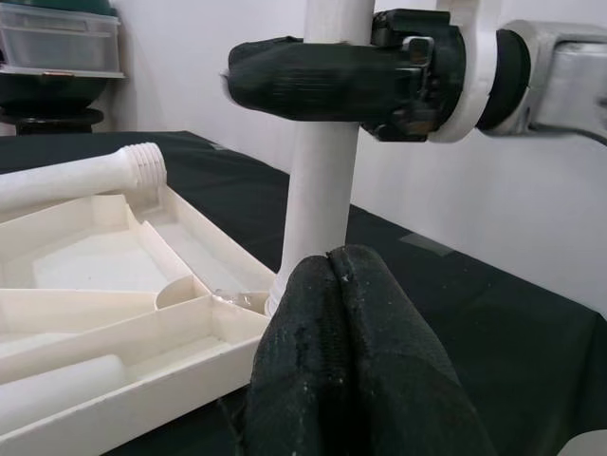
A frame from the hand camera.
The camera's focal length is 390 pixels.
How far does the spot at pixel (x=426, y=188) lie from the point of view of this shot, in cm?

48.0cm

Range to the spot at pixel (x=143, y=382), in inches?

7.3in

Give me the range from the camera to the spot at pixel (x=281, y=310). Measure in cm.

7.5cm

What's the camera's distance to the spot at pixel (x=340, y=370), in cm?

6.0cm

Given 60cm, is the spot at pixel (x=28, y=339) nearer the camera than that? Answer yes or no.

yes

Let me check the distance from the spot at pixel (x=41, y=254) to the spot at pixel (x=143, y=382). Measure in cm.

22.5cm

